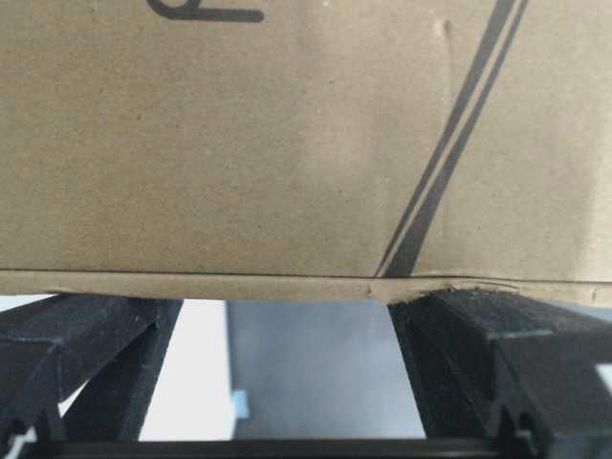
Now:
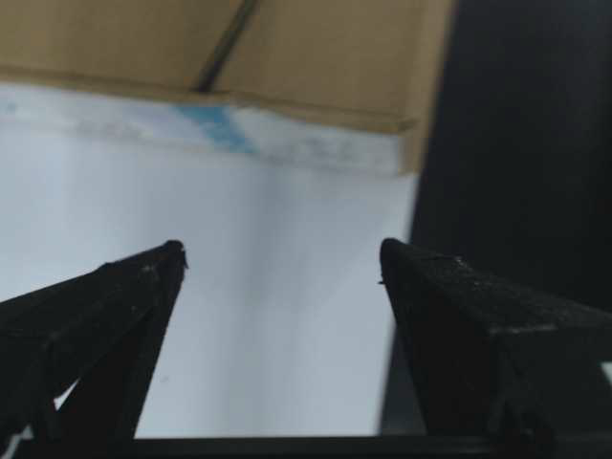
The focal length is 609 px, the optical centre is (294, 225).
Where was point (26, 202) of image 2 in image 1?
out of view
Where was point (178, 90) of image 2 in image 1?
out of view
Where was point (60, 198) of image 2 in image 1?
out of view
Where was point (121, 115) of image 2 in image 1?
out of view
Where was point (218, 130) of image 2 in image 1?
out of view
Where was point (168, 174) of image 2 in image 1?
out of view
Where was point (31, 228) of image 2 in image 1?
out of view
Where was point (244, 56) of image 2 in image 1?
out of view
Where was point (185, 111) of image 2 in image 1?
out of view
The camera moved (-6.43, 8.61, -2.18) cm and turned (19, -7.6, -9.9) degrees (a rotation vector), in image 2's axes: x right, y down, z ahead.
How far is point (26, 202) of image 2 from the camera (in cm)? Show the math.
In image 1: out of view, so can't triangulate
Depth ≈ 29.2 cm
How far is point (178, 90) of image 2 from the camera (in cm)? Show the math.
In image 1: out of view, so can't triangulate
Depth ≈ 20.7 cm
